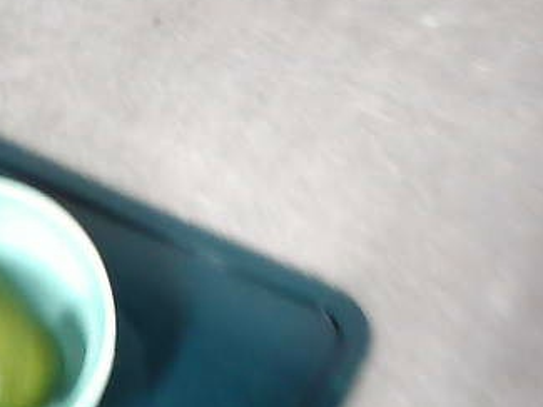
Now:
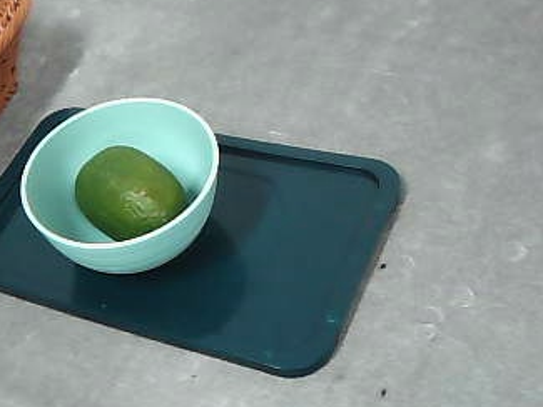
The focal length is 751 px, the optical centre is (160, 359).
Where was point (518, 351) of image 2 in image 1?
out of view
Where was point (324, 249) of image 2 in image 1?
out of view
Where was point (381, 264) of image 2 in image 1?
out of view
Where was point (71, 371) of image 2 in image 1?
out of view
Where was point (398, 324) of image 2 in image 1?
out of view
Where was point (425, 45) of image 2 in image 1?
[438, 70]
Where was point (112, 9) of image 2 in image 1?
out of view
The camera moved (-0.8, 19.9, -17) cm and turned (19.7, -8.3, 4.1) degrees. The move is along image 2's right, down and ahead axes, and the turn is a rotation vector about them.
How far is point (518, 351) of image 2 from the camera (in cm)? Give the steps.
In image 1: out of view, so can't triangulate
Depth by eye: about 39.8 cm
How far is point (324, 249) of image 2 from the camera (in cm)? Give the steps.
In image 1: out of view, so can't triangulate
Depth by eye: about 45.4 cm
